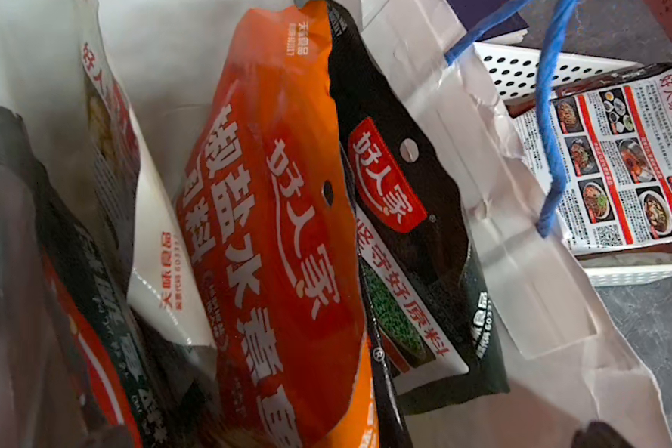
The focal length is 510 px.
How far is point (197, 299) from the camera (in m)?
0.171
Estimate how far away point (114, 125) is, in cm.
18.7
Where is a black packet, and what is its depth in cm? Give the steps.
Location: (420, 261)
Edge pixels: (337, 4), (459, 402)
Apparent span = √((459 - 337)² + (402 - 4)²) = 416 px
Physical span ≈ 16.0 cm
Depth = focal length × physical span / apparent span = 510 × 16.0 / 416 = 19.6 cm
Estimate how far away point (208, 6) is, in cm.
25.3
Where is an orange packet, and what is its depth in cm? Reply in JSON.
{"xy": [289, 431], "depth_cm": 19.5}
